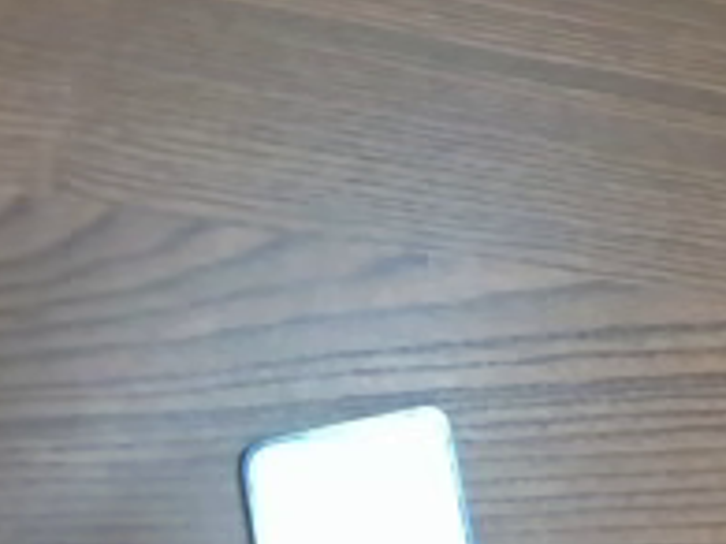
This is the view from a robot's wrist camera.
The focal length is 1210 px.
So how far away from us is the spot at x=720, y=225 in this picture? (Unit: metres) 0.511
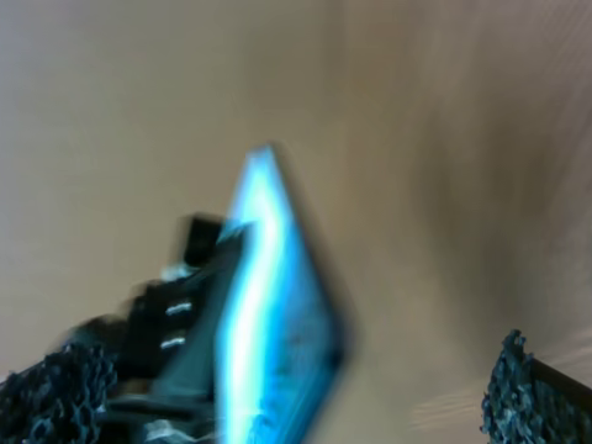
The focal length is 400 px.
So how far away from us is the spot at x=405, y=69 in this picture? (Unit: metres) 0.350
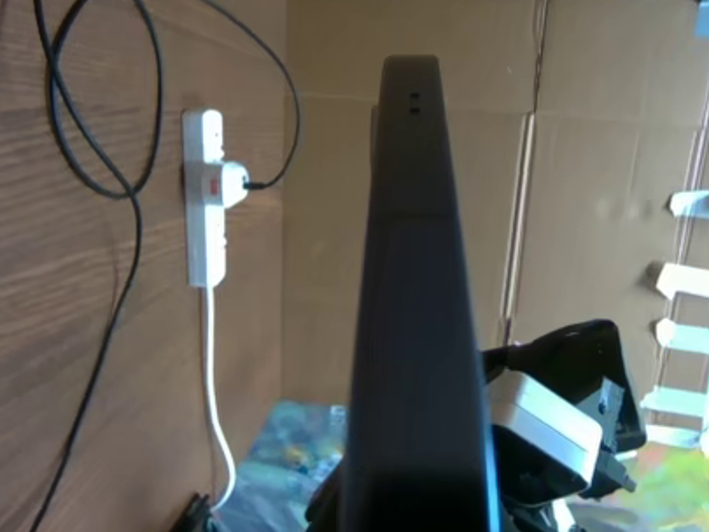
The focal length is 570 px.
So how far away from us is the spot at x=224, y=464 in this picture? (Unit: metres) 0.877
